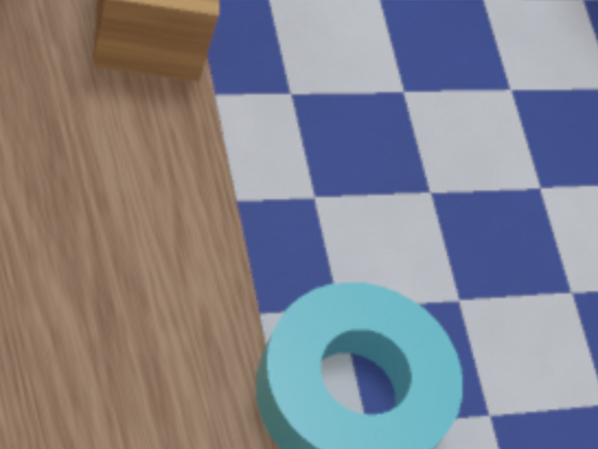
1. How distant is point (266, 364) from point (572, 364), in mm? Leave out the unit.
123
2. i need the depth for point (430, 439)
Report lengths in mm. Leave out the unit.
487
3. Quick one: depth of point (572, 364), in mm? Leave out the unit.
539
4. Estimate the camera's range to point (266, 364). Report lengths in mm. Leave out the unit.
489
